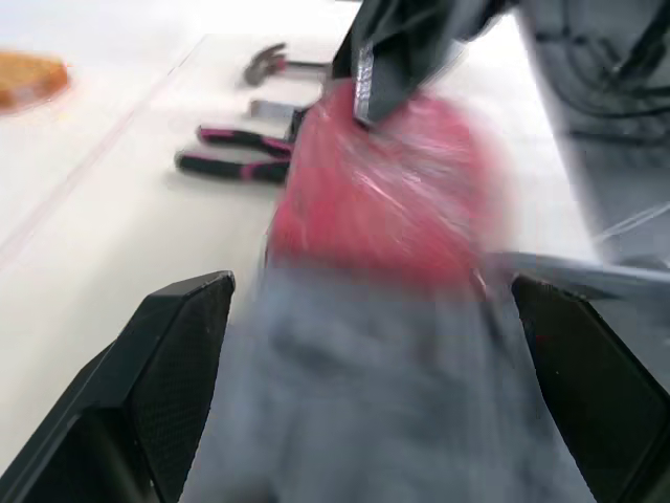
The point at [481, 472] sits 17.3 cm from the camera.
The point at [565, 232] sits 29.3 cm from the camera.
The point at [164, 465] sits 6.4 cm from the camera.
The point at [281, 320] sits 22.8 cm from the camera.
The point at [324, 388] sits 20.2 cm from the camera.
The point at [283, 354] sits 21.2 cm from the camera.
